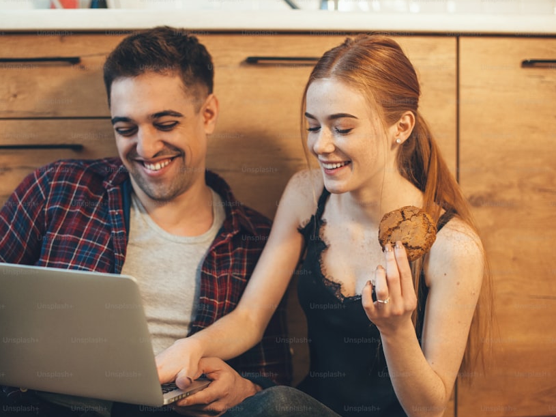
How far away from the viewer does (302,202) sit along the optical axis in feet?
4.03

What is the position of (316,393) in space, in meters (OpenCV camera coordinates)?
(0.08, 0.37, 1.16)

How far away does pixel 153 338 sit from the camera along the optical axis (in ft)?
3.85

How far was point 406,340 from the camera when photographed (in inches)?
35.4

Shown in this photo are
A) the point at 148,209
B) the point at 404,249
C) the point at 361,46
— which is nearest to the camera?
the point at 404,249

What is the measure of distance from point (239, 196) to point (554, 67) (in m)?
0.78

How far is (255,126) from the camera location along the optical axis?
134 centimetres

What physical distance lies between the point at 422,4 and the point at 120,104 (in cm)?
108

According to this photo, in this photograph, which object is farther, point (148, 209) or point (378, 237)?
point (148, 209)

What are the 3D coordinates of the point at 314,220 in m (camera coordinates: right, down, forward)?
(0.08, 0.03, 1.20)

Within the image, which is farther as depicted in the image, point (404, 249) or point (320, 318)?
point (320, 318)

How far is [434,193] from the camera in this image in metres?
1.11

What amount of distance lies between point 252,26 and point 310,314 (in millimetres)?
646

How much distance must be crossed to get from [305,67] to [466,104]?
38cm

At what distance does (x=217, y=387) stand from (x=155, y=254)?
0.35 m

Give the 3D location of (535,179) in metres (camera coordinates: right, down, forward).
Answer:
(0.59, -0.07, 1.36)

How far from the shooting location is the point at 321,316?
1116 millimetres

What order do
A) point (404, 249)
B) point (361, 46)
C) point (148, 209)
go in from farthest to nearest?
point (148, 209) > point (361, 46) > point (404, 249)

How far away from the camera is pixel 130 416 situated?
98 cm

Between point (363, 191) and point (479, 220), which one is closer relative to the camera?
point (363, 191)

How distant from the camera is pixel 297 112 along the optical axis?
4.43ft

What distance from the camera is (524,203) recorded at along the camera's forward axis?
136cm

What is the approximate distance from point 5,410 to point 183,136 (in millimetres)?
614
